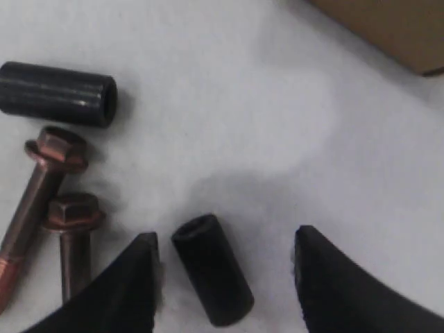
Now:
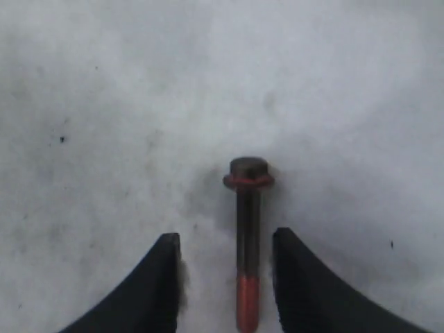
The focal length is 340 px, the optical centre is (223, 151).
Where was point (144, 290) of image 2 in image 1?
on the gripper
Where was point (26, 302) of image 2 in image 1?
out of view
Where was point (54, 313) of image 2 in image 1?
out of view
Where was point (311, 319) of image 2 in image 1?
on the gripper
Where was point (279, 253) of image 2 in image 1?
on the gripper
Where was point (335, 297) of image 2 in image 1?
on the gripper
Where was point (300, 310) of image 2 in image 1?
on the gripper
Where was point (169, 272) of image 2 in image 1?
on the gripper
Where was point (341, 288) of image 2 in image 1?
on the gripper
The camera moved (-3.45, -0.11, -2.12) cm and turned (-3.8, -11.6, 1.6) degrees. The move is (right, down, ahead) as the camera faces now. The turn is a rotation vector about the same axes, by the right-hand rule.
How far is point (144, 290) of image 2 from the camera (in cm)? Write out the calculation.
In image 1: it moves with the camera, so can't triangulate
Depth ≈ 8.0 cm
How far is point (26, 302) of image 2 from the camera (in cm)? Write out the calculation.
In image 1: out of view, so can't triangulate
Depth ≈ 17.0 cm
